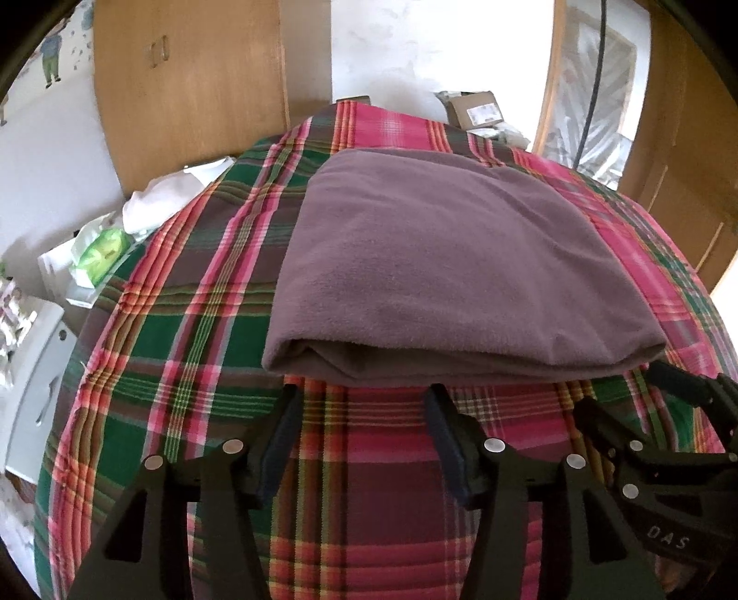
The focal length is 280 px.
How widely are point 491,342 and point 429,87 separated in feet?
4.30

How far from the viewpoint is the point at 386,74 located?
0.89 m

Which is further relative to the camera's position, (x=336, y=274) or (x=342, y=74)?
(x=342, y=74)

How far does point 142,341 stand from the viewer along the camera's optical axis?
5.51 inches

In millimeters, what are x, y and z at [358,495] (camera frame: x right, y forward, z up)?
(-4, 99, -72)

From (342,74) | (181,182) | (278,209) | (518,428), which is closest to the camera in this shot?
(518,428)

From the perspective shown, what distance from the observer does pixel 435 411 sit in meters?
0.10

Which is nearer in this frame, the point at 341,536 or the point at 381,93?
the point at 341,536

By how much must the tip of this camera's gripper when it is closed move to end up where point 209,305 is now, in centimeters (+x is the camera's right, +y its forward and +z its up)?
(-10.0, 2.9, 4.2)

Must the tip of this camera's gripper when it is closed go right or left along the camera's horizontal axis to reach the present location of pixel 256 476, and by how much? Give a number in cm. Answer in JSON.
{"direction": "left", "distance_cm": 3.1}

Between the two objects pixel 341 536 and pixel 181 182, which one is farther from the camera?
pixel 181 182

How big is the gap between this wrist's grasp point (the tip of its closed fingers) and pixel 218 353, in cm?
8.3

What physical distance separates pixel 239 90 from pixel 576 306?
88.8cm

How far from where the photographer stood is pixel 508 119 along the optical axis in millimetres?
935

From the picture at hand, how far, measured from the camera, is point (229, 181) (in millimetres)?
239

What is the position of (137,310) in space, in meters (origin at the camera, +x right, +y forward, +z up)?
(-0.164, 0.154, 0.005)

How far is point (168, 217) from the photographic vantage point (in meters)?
0.42

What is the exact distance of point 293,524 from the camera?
0.293 ft

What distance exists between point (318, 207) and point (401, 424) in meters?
0.11

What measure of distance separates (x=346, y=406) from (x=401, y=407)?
0.03 m

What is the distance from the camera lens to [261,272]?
0.584 ft

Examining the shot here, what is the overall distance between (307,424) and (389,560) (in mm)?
70

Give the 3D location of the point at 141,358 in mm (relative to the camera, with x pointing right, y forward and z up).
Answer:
(-138, 133, -25)

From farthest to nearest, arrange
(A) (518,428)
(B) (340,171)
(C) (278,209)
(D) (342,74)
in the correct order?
(D) (342,74) → (C) (278,209) → (B) (340,171) → (A) (518,428)

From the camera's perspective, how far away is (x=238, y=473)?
67mm

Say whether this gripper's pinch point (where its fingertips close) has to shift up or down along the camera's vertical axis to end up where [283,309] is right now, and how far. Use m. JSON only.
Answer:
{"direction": "up", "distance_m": 0.037}

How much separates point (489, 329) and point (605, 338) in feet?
0.26
